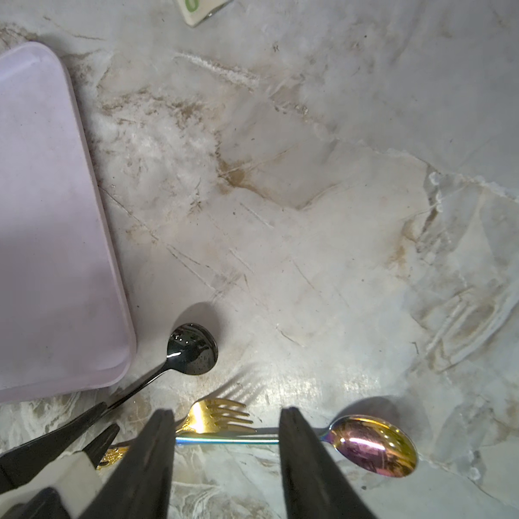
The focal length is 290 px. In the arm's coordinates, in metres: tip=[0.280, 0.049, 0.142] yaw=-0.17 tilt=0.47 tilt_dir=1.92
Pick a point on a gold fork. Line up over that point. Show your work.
Gold fork: at (213, 418)
Spot straight below the gripper: (272, 320)
Gap right in the picture ~ -0.046 m
Gap up in the picture ~ -0.079 m
Picture right, in the arm's axes = (cos(yaw), sin(yaw)) = (cos(-0.17), sin(-0.17)) = (0.986, -0.169)
Picture up, in the arm's axes = (-sin(yaw), cos(yaw)) = (0.169, 0.986)
Move = gap right * picture right + gap up * picture up = -0.046 * (0.986, -0.169) + (-0.079) * (0.169, 0.986) = (-0.059, -0.070) m
Target = tip + move = (0.280, 0.049) + (-0.059, -0.070) = (0.221, -0.021) m
Length of the move = sqrt((-0.059)**2 + (-0.070)**2) = 0.092 m
Lined up to begin with (within 0.02 m)? 0.092 >= 0.02, so no
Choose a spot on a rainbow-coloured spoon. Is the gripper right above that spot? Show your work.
Rainbow-coloured spoon: at (375, 444)
Spot straight below the gripper: (272, 320)
Gap right in the picture ~ 0.071 m
Gap up in the picture ~ -0.069 m
Picture right, in the arm's axes = (cos(yaw), sin(yaw)) = (cos(-0.17), sin(-0.17)) = (0.986, -0.169)
Picture up, in the arm's axes = (-sin(yaw), cos(yaw)) = (0.169, 0.986)
Move = gap right * picture right + gap up * picture up = 0.071 * (0.986, -0.169) + (-0.069) * (0.169, 0.986) = (0.058, -0.080) m
Target = tip + move = (0.280, 0.049) + (0.058, -0.080) = (0.338, -0.031) m
Length of the move = sqrt(0.058**2 + (-0.080)**2) = 0.099 m
Lined up (within 0.02 m)? 0.099 >= 0.02, so no
